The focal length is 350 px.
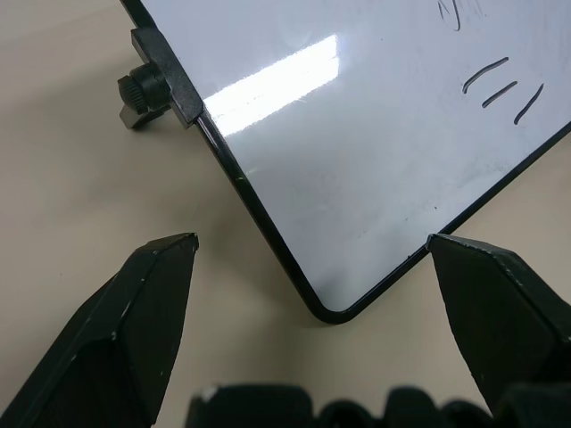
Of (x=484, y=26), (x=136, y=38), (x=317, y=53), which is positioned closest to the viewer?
(x=136, y=38)

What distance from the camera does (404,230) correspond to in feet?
0.486

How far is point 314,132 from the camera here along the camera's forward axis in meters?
0.134

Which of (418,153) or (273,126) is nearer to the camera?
(273,126)

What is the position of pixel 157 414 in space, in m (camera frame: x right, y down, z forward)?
(-0.026, 0.041, 0.072)

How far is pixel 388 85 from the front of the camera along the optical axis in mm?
146

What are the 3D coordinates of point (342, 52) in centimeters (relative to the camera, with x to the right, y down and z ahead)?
(2.2, -6.5, 13.8)

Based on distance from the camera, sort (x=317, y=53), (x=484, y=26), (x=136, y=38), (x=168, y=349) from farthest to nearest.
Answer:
1. (x=484, y=26)
2. (x=317, y=53)
3. (x=136, y=38)
4. (x=168, y=349)

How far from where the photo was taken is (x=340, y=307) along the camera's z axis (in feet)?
0.447

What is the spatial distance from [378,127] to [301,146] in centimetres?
3.6

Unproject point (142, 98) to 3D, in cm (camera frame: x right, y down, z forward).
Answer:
(-4.6, -3.8, 11.2)

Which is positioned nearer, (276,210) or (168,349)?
(168,349)

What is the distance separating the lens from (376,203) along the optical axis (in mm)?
143

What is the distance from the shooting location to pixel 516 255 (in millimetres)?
76

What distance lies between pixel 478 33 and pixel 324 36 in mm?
84

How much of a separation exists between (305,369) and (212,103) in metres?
0.104

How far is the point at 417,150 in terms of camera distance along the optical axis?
5.95 inches

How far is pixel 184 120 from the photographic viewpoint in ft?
0.381

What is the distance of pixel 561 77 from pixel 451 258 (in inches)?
6.42

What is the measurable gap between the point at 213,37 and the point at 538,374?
0.129 metres

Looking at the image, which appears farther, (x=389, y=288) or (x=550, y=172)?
(x=550, y=172)

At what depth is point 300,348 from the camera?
140 millimetres

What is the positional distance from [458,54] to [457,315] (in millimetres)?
128
